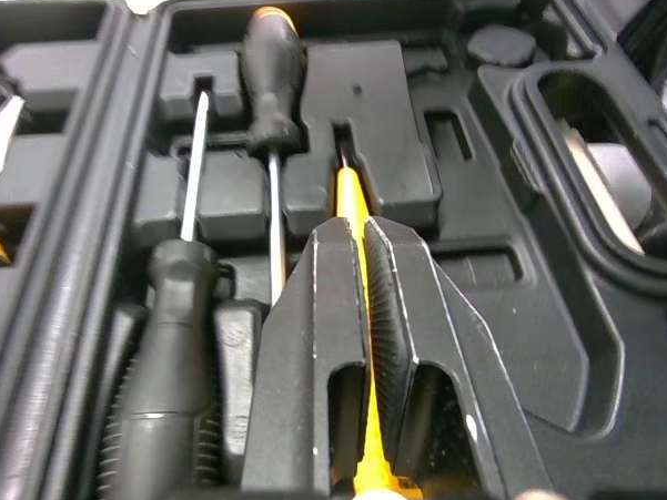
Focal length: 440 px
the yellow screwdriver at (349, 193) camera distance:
5 inches
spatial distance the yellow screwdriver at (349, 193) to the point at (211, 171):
2 inches
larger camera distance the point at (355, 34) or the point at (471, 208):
the point at (355, 34)
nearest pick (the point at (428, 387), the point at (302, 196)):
the point at (428, 387)
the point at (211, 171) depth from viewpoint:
6 inches
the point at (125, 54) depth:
7 inches
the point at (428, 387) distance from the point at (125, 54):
7 inches
